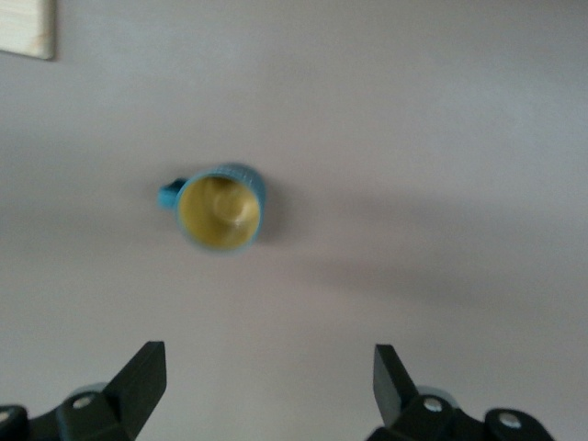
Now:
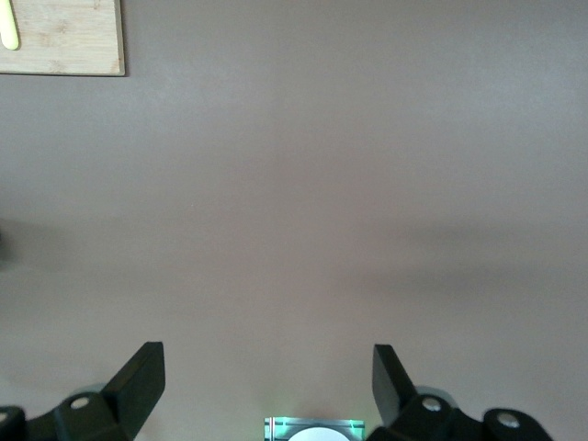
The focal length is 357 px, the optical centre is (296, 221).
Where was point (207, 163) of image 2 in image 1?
[154, 195]
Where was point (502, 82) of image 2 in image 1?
[547, 158]
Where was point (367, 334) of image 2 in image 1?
[327, 423]
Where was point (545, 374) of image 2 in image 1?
out of view
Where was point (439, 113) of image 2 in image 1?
[463, 183]
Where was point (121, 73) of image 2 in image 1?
[45, 55]
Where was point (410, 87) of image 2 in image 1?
[433, 145]
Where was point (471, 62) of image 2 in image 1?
[516, 126]
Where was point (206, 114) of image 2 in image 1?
[160, 132]
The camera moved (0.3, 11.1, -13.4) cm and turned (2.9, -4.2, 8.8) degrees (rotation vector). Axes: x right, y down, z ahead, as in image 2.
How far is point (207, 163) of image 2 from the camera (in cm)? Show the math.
In image 1: (154, 195)
Lens distortion: small
Corrected for the turn = (154, 195) rotated by (-2.9, 4.2, -8.8) degrees = (183, 233)
Shift in y = 233 − 163 = 70 px
Pixels from centre = 233 − 221 = 12 px
Depth = (focal length × move down − pixels from centre × move ahead) ÷ shift = (357 × 11.1 − 12 × (-13.4)) ÷ 70 = (3962.7 − (-160.8)) ÷ 70 = 4123.5 ÷ 70 = 58.9 cm
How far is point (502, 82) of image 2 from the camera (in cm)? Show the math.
In image 1: (547, 158)
Lens distortion: small
Corrected for the turn = (547, 158) rotated by (-2.9, 4.2, -8.8) degrees = (573, 132)
Shift in x = 573 − 502 = 71 px
Pixels from centre = 573 − 296 = 277 px
Depth = (focal length × move right − pixels from centre × move ahead) ÷ shift = (357 × 0.3 − 277 × (-13.4)) ÷ 71 = (107.1 − (-3711.8)) ÷ 71 = 3818.9 ÷ 71 = 53.8 cm
